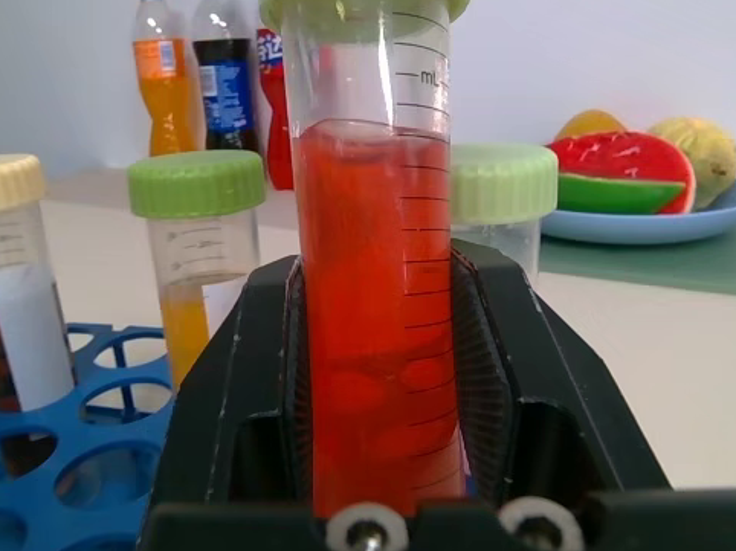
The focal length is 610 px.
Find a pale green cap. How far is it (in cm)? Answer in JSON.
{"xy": [220, 180], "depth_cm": 14.3}
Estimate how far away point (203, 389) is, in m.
0.069
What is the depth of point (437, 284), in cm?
9.6
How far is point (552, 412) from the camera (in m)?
0.065
